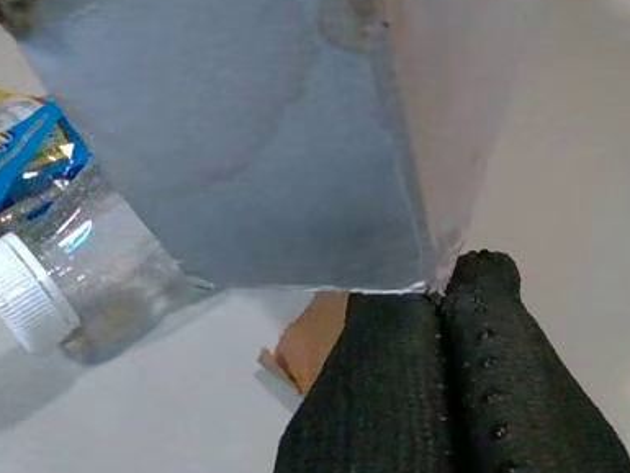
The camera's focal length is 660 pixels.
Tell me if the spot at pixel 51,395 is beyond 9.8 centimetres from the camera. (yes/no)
yes
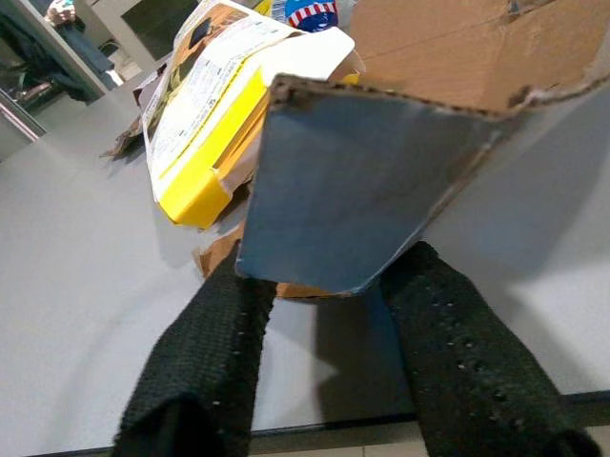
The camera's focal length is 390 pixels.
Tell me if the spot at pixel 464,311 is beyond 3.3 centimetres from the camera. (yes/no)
yes
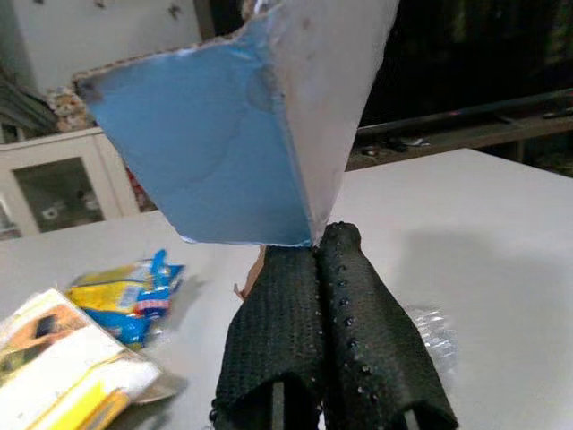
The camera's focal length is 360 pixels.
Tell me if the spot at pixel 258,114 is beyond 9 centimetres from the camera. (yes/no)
no
